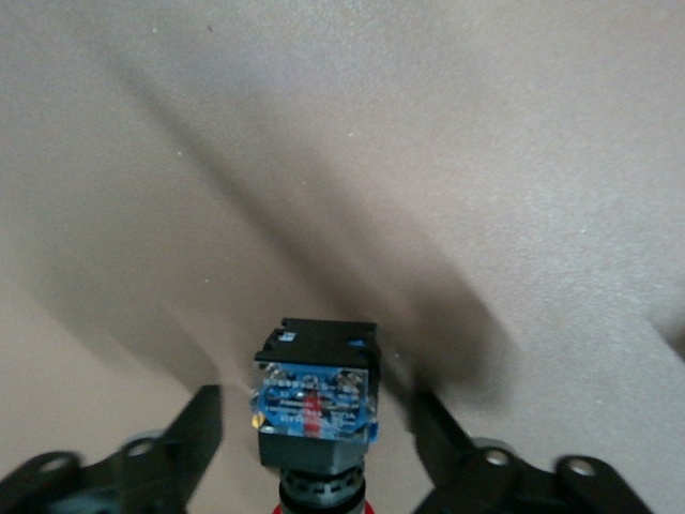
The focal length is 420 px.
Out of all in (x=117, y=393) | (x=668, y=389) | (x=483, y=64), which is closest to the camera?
(x=483, y=64)

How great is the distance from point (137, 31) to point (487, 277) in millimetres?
126

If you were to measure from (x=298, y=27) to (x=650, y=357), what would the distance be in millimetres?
143

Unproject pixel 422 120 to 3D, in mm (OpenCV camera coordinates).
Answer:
(21, -39, 115)

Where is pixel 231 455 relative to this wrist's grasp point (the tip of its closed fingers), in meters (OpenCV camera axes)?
(-0.035, 0.015, 0.001)

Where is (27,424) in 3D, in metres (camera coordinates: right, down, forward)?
(-0.137, 0.070, 0.177)

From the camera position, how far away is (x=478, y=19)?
10.6 cm

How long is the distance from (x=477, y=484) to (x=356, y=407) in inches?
1.40

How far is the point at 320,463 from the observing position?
4.85 inches

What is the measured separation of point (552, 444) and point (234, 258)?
126 mm

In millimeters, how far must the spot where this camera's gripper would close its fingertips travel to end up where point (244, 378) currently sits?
35

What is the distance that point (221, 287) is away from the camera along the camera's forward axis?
0.464ft

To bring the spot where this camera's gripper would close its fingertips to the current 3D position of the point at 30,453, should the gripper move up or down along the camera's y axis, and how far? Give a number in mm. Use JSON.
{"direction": "down", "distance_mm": 23}

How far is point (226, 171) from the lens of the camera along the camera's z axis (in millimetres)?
128

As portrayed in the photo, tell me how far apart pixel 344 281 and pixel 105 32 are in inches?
4.03

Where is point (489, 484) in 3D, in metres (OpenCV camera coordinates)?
(0.035, 0.054, 0.099)

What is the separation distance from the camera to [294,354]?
11.9 centimetres

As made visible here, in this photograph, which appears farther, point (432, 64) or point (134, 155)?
point (134, 155)

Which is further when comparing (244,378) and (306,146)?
(244,378)

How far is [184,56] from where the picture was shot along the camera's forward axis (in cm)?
12.0

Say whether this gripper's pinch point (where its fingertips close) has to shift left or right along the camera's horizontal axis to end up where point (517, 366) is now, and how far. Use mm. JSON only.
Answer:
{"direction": "right", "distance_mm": 66}

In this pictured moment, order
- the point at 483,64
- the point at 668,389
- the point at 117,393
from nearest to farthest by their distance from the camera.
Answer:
the point at 483,64
the point at 668,389
the point at 117,393

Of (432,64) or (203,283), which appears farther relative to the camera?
(203,283)

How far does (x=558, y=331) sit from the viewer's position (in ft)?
0.422

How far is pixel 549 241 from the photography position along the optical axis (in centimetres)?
12.0

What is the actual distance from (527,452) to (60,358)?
18.0 centimetres

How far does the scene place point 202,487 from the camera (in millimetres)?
173
